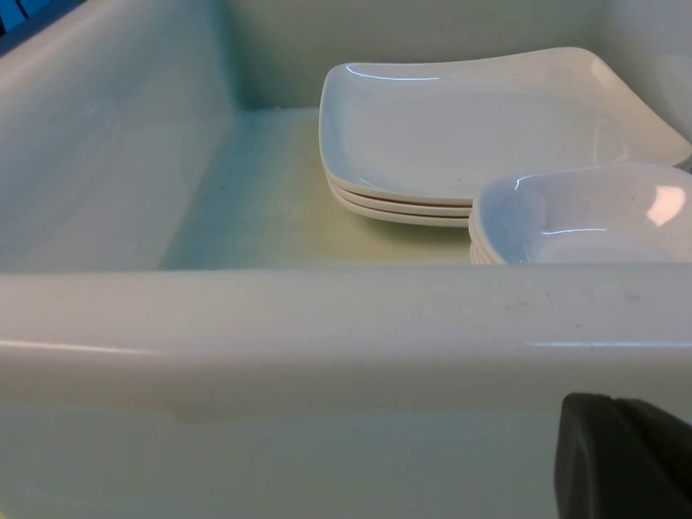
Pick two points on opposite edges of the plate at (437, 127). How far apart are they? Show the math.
Physical size ≈ 23.3 cm
Opposite edges: (320, 141), (656, 115)
Size in pixels = √((656 - 320)² + (141 - 115)²) = 337 px
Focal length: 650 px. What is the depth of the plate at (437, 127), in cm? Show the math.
Depth = focal length × physical size / size in pixels = 650 × 23.3 / 337 = 44.9 cm
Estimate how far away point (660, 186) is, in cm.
33.6
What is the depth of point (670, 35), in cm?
44.7
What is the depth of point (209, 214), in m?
0.449
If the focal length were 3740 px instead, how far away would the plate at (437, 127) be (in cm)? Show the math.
Depth = focal length × physical size / size in pixels = 3740 × 23.3 / 337 = 258.6 cm
